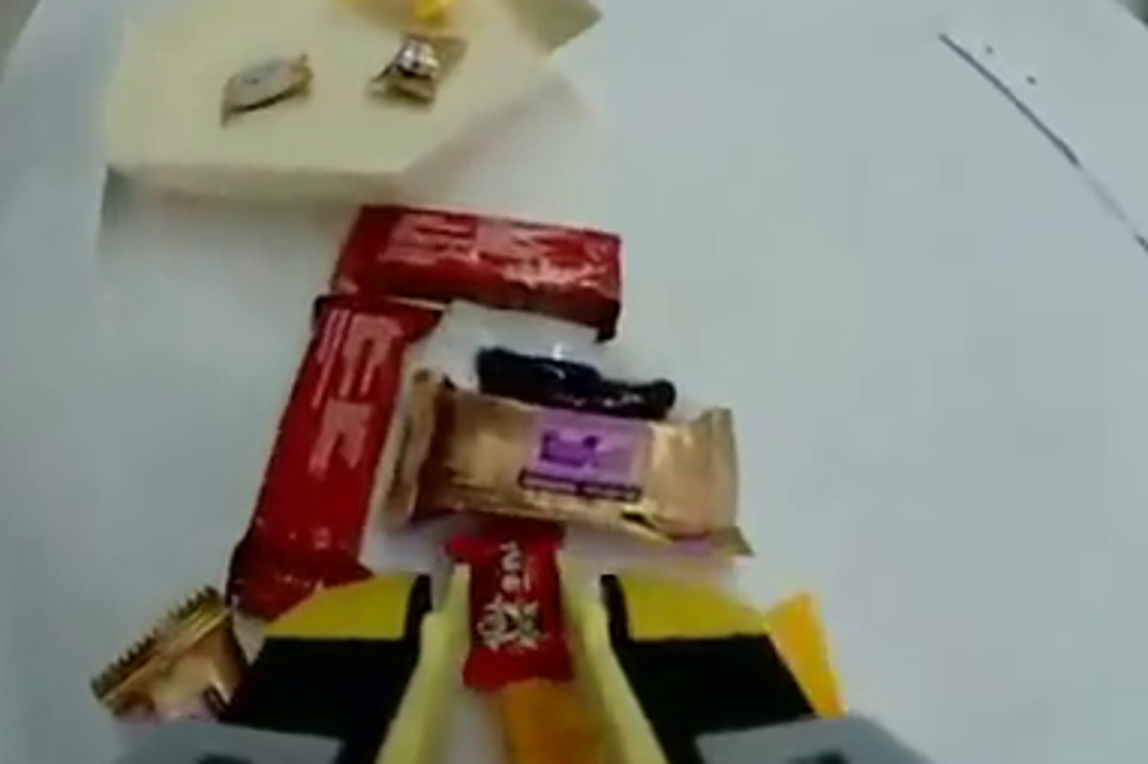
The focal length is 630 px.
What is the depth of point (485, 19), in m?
0.269
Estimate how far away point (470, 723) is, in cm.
12.1
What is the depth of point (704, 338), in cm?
18.2
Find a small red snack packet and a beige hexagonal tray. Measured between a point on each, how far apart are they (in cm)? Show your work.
Small red snack packet: at (497, 263), depth ≈ 17.9 cm
Beige hexagonal tray: at (344, 142), depth ≈ 22.3 cm
Difference across the image ≈ 7.6 cm
Depth difference = 22.3 - 17.9 = 4.4 cm
Distance = √(difference across the image² + depth difference²) = √(7.6² + 4.4²) = 8.8 cm
